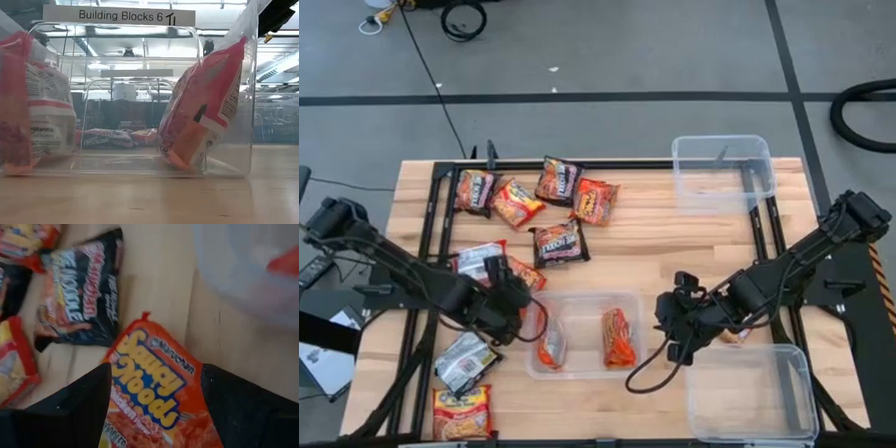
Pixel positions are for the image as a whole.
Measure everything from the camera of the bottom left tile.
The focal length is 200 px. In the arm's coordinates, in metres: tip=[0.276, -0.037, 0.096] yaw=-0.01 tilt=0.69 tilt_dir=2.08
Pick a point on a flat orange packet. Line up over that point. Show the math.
Flat orange packet: pixel (154, 387)
Where the gripper would land: (182, 378)
Gap right in the image ≈ -0.024 m
Gap up in the image ≈ -0.007 m
Image right, in the arm's axes = (cos(yaw), sin(yaw)) = (cos(-0.01), sin(-0.01)) = (1.000, -0.010)
Image up, in the arm's axes = (-sin(yaw), cos(yaw)) = (0.010, 1.000)
Move = gap right * image right + gap up * image up = -0.024 * (1.000, -0.010) + (-0.007) * (0.010, 1.000) = (-0.024, -0.007) m
Target = tip + move = (0.276, -0.037) + (-0.024, -0.007) = (0.252, -0.044) m
Length of the move = sqrt((-0.024)^2 + (-0.007)^2) = 0.025 m
Lined up to begin with (within 0.02 m)? 0.025 >= 0.02, so no
